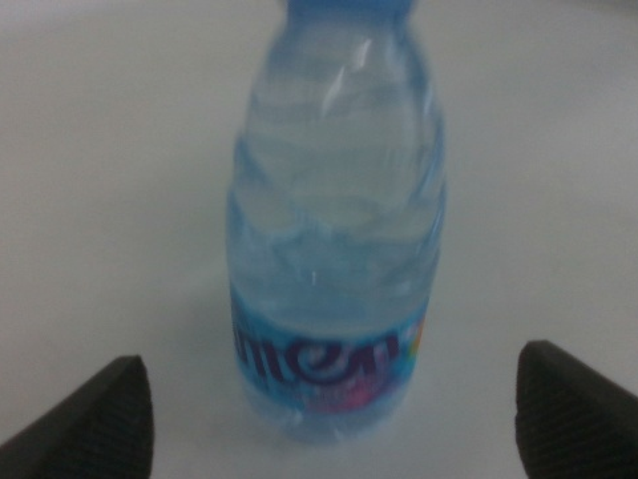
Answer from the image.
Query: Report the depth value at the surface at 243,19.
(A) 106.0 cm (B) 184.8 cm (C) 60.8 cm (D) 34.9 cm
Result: C
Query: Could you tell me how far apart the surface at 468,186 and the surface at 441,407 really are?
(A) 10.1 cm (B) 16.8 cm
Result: B
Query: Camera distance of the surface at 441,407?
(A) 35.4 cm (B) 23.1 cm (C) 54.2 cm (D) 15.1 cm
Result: B
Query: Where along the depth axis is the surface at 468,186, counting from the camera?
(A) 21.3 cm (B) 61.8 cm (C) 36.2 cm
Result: C
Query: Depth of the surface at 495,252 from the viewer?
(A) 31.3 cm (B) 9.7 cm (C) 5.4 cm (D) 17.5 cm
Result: A
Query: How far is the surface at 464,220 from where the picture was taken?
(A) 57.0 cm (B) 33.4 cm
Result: B
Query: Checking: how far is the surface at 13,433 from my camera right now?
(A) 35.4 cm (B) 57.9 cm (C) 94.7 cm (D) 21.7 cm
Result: D
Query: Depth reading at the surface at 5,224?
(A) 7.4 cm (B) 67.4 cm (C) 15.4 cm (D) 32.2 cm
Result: D
